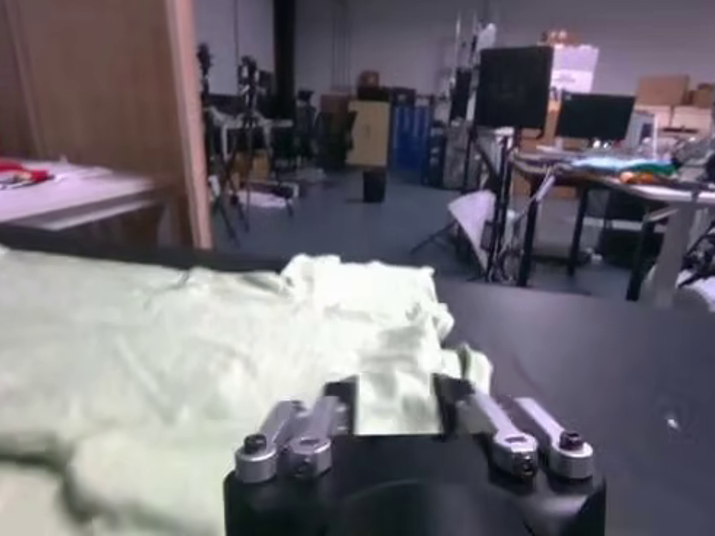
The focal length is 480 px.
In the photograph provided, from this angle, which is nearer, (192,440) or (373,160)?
(192,440)

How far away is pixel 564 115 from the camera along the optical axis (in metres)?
3.538

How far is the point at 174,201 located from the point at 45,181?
29.5cm

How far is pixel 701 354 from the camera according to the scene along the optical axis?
1.254ft

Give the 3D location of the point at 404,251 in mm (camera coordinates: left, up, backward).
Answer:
(-339, 119, -3465)

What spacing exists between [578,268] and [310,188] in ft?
11.122

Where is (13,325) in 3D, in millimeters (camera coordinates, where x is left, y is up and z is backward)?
(271, -45, -383)

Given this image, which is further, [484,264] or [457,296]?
[484,264]

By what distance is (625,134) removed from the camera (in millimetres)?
3436

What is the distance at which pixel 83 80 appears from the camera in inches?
55.84

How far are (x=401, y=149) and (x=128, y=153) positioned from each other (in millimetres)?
6456

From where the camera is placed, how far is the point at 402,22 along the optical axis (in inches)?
275.44

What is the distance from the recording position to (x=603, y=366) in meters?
0.361

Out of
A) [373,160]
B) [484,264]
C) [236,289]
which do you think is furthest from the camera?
[373,160]

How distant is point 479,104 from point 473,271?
126.5cm

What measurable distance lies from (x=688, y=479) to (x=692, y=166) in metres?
2.665

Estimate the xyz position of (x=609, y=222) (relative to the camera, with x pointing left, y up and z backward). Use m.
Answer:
(-1.872, 0.340, -3.492)

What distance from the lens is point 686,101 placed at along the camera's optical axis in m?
5.766

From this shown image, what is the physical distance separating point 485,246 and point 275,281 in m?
2.823

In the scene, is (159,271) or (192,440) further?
(159,271)

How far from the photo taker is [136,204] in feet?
3.615

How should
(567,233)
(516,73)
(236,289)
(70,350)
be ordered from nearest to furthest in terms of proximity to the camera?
(70,350)
(236,289)
(516,73)
(567,233)

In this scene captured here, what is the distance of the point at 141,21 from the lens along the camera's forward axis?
136.1 cm
